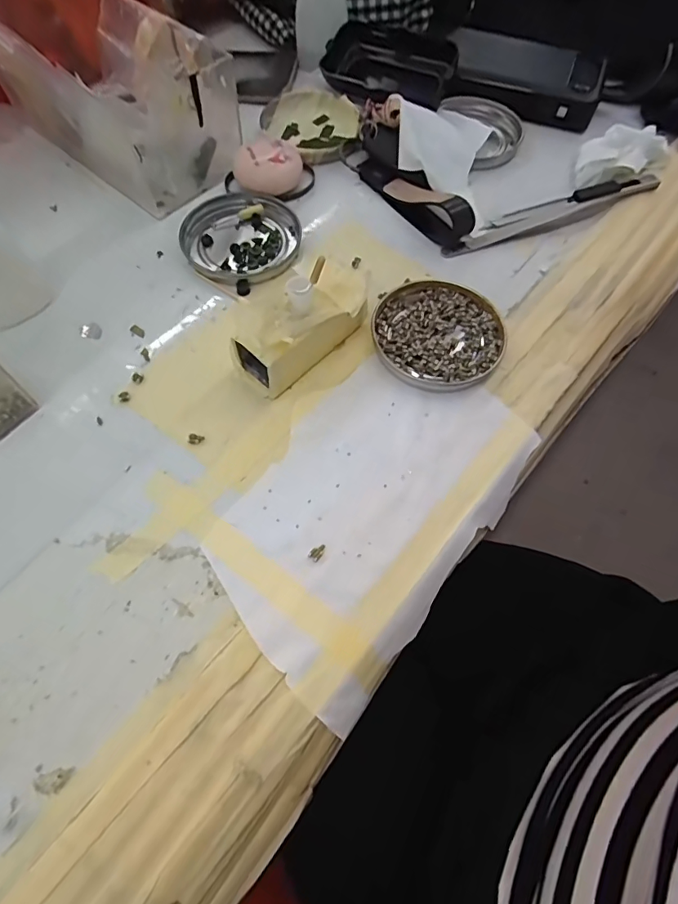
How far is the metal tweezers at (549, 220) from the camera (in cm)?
33.6
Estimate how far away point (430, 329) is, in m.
0.286
